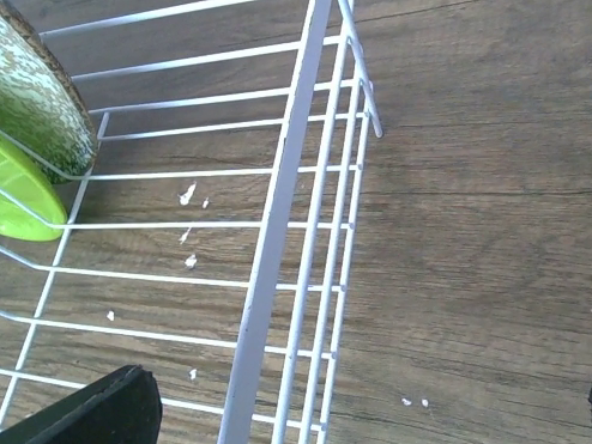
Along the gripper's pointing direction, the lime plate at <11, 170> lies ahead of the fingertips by 0.160 m.
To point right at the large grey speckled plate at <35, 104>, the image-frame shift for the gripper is up.
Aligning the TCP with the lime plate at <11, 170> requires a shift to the left.
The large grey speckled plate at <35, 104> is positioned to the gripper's left.
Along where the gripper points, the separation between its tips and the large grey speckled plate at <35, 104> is 0.180 m.
